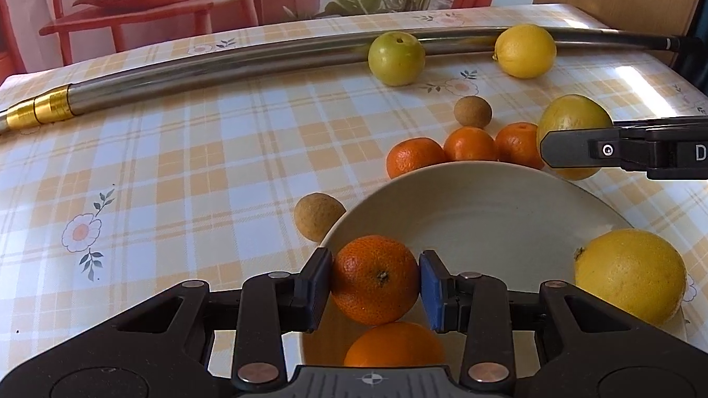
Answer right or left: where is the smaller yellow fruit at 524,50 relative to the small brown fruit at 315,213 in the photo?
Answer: right
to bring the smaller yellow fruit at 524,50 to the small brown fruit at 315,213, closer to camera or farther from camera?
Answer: closer
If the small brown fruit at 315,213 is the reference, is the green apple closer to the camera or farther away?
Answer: farther
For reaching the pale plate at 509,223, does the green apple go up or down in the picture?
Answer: down
